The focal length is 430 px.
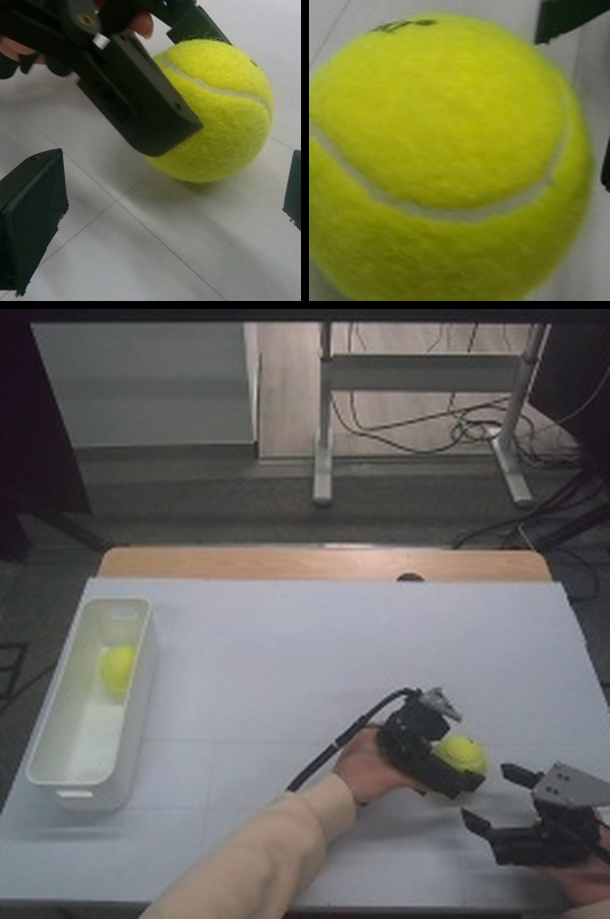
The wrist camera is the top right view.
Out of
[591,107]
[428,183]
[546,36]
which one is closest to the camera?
[428,183]

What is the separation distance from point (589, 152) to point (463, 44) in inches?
1.28

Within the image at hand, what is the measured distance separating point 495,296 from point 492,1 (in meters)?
0.139

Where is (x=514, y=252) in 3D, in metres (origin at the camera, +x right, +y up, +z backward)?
(0.009, -0.017, -0.073)

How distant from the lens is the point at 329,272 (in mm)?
80

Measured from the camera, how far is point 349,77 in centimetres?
7.4

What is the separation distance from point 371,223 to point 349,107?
0.020 meters

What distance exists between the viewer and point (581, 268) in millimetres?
145

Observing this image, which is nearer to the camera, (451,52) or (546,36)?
(451,52)

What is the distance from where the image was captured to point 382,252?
0.231ft

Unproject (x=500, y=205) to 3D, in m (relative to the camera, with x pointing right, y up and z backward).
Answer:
(0.006, -0.009, -0.070)

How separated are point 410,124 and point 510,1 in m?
0.137

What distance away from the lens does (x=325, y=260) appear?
7.8 cm

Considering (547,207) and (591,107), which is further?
(591,107)

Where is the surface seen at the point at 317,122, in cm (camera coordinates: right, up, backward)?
(-2.5, 0.5, -7.4)

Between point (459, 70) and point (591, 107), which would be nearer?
point (459, 70)

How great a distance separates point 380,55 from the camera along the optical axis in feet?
0.248

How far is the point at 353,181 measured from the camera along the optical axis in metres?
0.069

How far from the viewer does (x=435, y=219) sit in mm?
68

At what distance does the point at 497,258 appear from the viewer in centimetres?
7.2

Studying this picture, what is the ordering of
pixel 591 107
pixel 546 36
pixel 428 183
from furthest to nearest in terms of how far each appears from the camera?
pixel 591 107 > pixel 546 36 > pixel 428 183
